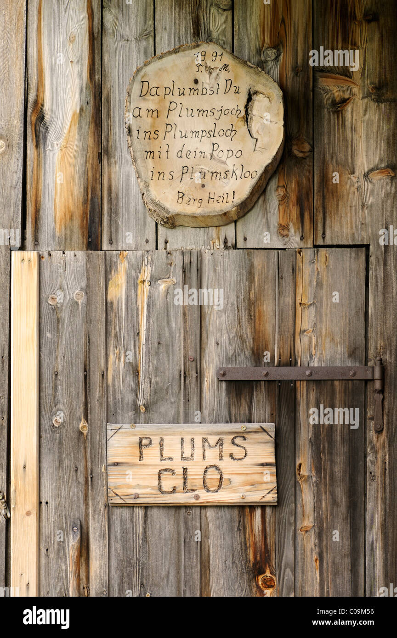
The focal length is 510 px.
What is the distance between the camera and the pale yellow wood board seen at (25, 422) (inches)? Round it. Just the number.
43
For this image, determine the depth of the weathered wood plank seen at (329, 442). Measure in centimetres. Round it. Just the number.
107
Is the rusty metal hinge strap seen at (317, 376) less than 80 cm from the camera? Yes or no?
No.
